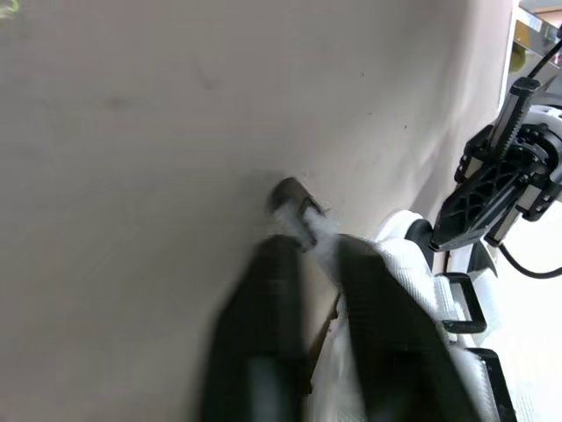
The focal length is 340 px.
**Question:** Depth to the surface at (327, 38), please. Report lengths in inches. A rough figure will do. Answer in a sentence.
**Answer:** The surface at (327, 38) is at a depth of 4 in.

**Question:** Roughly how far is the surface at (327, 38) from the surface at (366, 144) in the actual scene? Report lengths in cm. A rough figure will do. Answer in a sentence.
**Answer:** A string stretched from the surface at (327, 38) to the surface at (366, 144) would measure 5 cm.

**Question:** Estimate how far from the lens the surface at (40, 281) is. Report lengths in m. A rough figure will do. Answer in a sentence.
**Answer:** From the lens, the surface at (40, 281) is about 0.06 m away.

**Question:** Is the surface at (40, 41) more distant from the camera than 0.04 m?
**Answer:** yes

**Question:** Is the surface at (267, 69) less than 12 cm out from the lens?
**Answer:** yes

